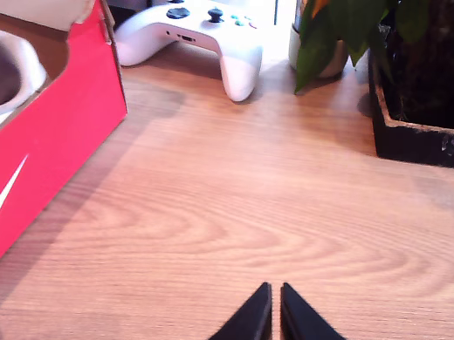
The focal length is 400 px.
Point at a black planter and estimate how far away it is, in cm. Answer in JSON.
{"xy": [447, 140], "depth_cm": 32.4}
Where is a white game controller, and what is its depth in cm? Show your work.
Pixel: (203, 39)
Endpoints: (130, 17), (262, 59)
Size in the image = √((262 - 130)² + (59 - 17)²) = 139 px
Real size ≈ 14.1 cm
Distance from the camera = focal length × real size / size in the image = 400 × 14.1 / 139 = 40.6 cm
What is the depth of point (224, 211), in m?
0.305
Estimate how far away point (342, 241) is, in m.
0.294
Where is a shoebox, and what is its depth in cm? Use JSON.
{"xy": [45, 148], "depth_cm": 27.3}
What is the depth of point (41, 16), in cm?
30.0
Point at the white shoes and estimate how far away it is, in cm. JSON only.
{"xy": [6, 78], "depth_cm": 27.4}
